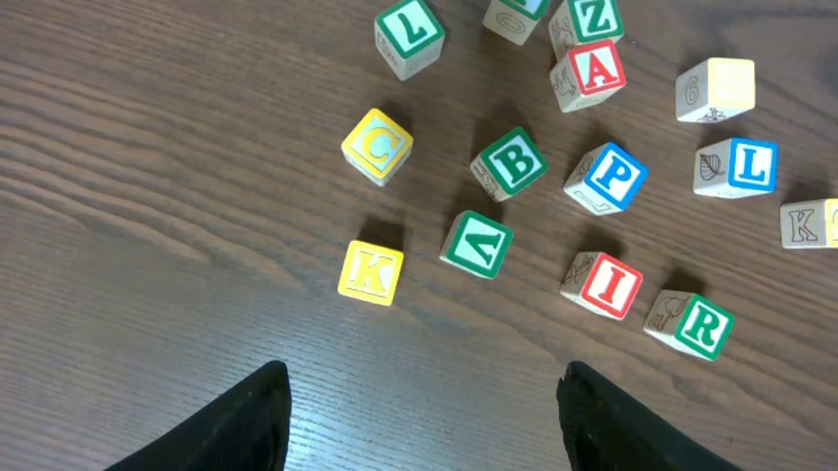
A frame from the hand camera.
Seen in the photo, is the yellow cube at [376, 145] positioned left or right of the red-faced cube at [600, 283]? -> left
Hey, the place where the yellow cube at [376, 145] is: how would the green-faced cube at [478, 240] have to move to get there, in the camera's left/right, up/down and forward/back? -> 2.2 inches to the left, 2.0 inches up and 0.1 inches back
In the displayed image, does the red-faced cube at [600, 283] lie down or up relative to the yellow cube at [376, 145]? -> down
